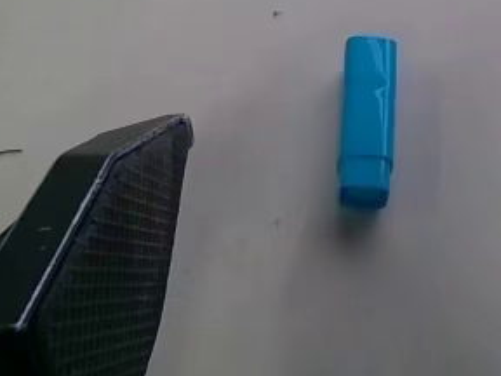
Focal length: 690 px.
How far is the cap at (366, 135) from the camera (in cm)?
12.4
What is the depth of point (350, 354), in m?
0.105
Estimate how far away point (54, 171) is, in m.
0.074
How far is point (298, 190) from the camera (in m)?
0.120
